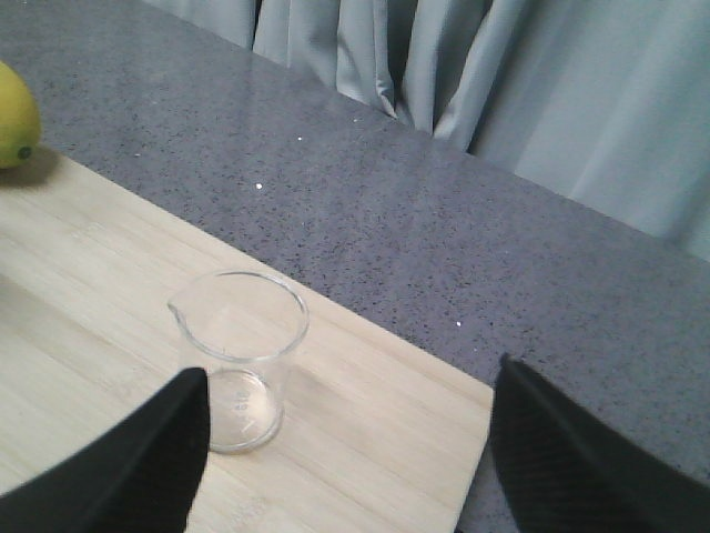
**Aligning with the lemon near (20, 128). Lateral correction? Vertical correction (m)? Leave out the unit. Positive means right and down.**
-0.190, -0.029

**After going 0.5 m forward, am I still short of the lemon near (20, 128)? True or false?**
false

